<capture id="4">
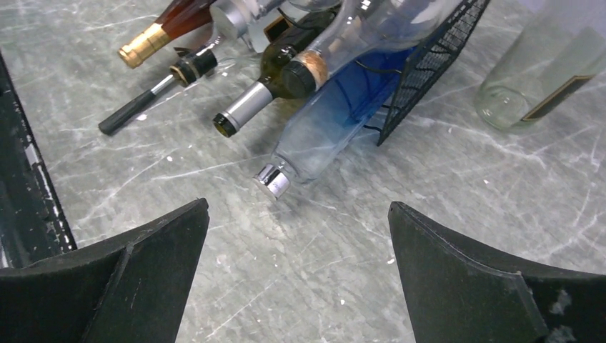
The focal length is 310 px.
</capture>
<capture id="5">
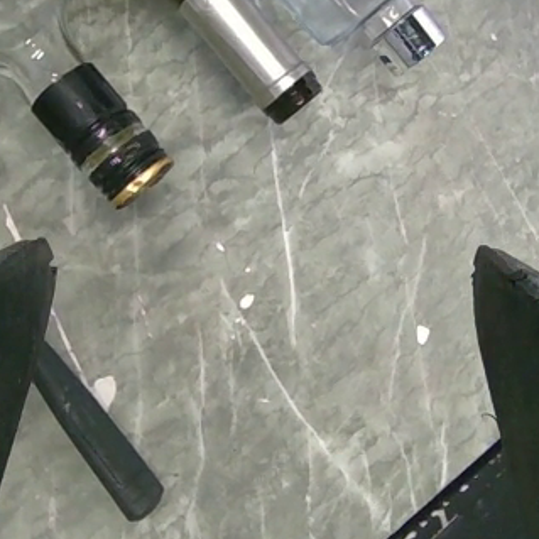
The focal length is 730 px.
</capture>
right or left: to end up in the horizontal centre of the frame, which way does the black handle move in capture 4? Right.
